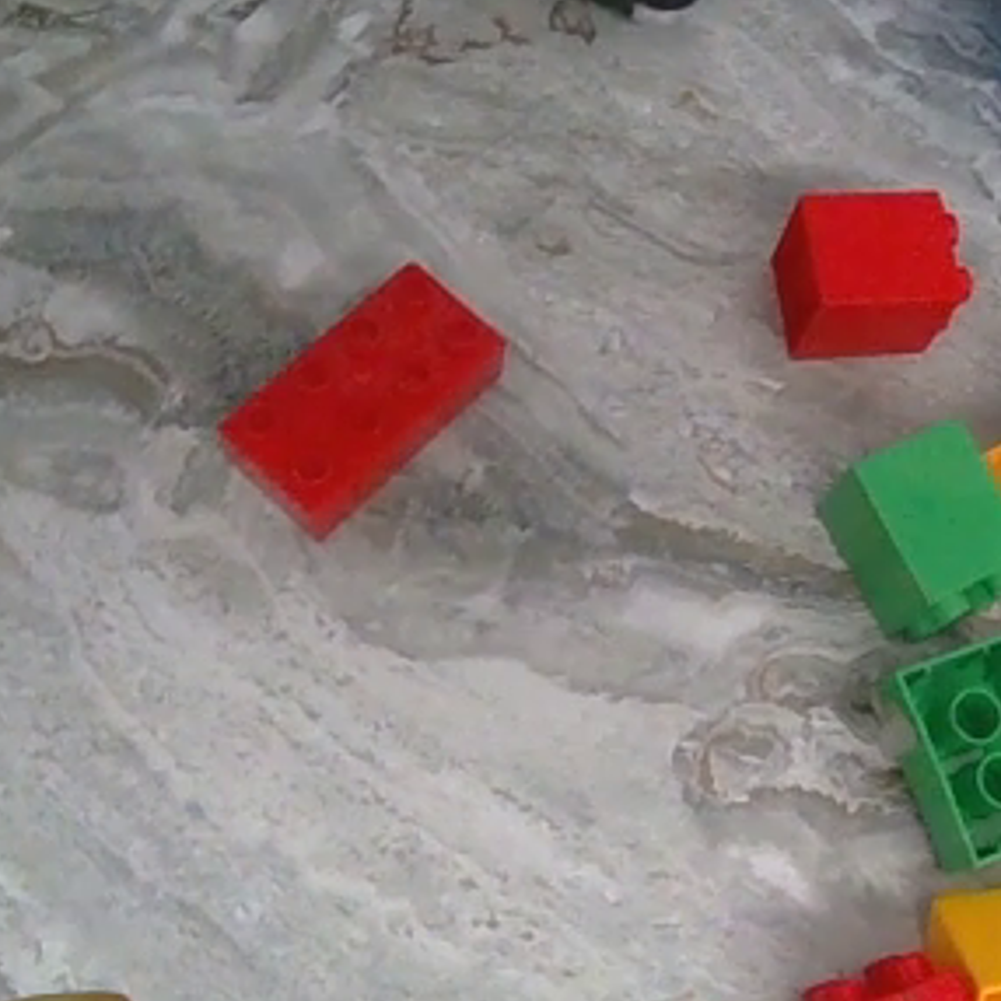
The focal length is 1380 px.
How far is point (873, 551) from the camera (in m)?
0.33
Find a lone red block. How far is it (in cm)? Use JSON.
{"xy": [362, 400], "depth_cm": 32.1}
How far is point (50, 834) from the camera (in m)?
0.30
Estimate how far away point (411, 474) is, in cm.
33.8
